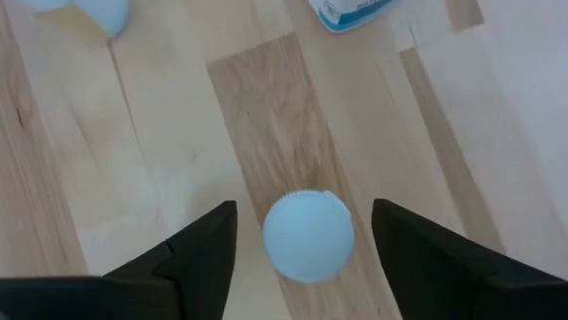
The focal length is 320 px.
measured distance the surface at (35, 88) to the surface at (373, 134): 16.9 centimetres.
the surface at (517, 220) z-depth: 15.0 centimetres.
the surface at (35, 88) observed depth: 15.5 centimetres.
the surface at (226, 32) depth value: 15.5 centimetres.
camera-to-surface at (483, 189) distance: 15.0 centimetres.
